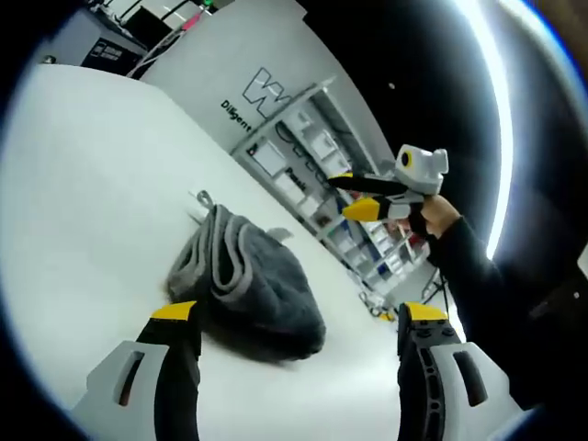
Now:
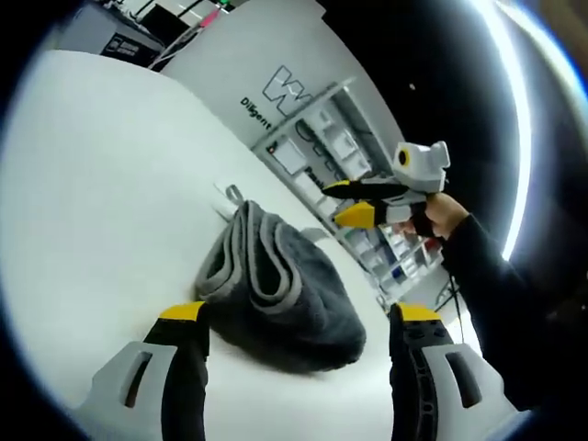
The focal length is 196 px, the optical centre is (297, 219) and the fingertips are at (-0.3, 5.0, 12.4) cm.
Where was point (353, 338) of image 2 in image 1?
[310, 327]
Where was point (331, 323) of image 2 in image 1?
[285, 312]
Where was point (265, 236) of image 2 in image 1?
[229, 236]
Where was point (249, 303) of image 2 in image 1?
[210, 294]
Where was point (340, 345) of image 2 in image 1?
[298, 334]
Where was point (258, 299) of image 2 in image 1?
[217, 290]
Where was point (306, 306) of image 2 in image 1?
[255, 295]
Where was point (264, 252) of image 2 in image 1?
[225, 249]
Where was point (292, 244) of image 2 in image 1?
[256, 243]
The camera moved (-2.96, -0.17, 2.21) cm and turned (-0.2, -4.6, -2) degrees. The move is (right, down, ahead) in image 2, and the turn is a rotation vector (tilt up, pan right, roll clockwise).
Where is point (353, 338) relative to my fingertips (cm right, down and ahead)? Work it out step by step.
Same point in image 1: (310, 327)
Lens distortion: too large to triangulate
Depth ≈ 15.6 cm
Right of the camera ≈ 5.3 cm
Down from the camera ≈ 11.3 cm
From the fingertips = (right, down, depth) − fingertips = (5.3, 11.3, 15.6) − (-0.3, 5.0, 12.4) = (5.6, 6.3, 3.2) cm
Would the fingertips close on that exact spot? no
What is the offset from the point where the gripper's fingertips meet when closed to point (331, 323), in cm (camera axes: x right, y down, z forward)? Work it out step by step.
Same point in image 1: (285, 312)
Lens distortion: too large to triangulate
Depth ≈ 14.4 cm
Right of the camera ≈ 2.8 cm
Down from the camera ≈ 8.6 cm
From the fingertips = (right, down, depth) − fingertips = (2.8, 8.6, 14.4) − (-0.3, 5.0, 12.4) = (3.1, 3.6, 2.0) cm
Would the fingertips close on that exact spot? no
